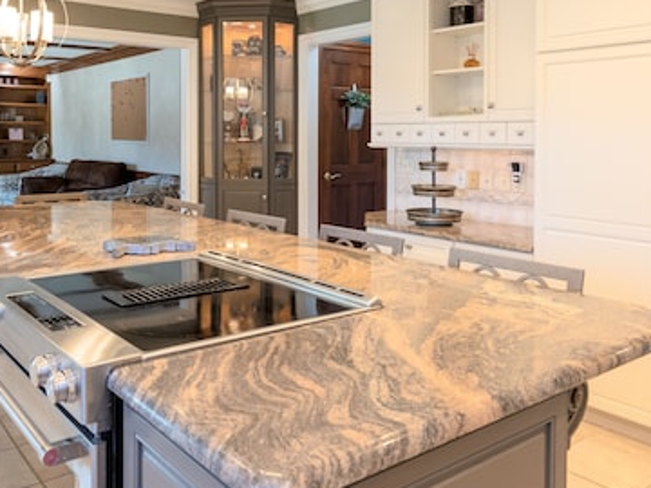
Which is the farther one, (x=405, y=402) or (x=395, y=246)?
(x=395, y=246)

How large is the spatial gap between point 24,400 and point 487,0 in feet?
10.9

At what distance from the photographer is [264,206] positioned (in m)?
5.49

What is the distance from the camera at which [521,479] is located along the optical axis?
1293 millimetres

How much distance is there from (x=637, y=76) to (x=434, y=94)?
1.46 metres

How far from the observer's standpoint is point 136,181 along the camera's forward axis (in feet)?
23.7

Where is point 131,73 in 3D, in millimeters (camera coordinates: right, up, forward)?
(-2430, 2135, 7935)

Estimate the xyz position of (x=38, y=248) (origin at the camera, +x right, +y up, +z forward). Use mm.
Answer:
(-991, -16, 2203)

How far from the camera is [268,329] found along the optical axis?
1.36 meters

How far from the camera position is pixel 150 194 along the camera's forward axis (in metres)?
6.39

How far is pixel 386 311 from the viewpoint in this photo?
1550 mm

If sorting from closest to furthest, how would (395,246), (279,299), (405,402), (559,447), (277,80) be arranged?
(405,402) < (559,447) < (279,299) < (395,246) < (277,80)

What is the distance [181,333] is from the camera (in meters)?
1.33

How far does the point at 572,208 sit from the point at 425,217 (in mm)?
987

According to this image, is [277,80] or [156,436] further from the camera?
[277,80]

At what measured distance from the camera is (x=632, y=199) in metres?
2.95

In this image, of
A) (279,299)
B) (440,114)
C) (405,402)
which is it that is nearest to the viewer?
(405,402)

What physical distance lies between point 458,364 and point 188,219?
2.07 meters

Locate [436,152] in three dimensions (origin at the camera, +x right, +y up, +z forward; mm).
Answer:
(725, 609, 4411)

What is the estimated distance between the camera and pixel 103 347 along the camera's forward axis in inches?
46.7

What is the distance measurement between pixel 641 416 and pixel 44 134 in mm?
10060

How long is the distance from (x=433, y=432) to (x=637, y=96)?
2403 mm

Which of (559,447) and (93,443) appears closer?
(93,443)
